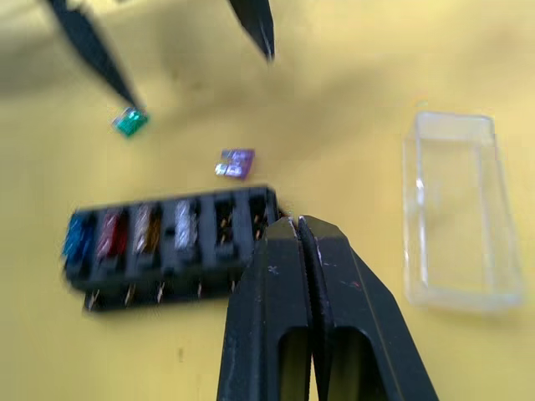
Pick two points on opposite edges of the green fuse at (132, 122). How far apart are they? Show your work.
Physical span: about 1.3 cm
Edges: (123, 112), (138, 129)
Span in the image = sqrt((138 - 123)^2 + (129 - 112)^2) = 23 px
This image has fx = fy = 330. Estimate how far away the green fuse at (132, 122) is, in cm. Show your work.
Depth = focal length * physical span / span in the image = 330 * 1.3 / 23 = 18.7 cm
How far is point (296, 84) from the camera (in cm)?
18.9
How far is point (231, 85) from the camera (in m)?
0.192
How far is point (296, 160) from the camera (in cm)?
16.9
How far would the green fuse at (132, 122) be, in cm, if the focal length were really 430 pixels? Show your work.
Depth = focal length * physical span / span in the image = 430 * 1.3 / 23 = 24.3 cm
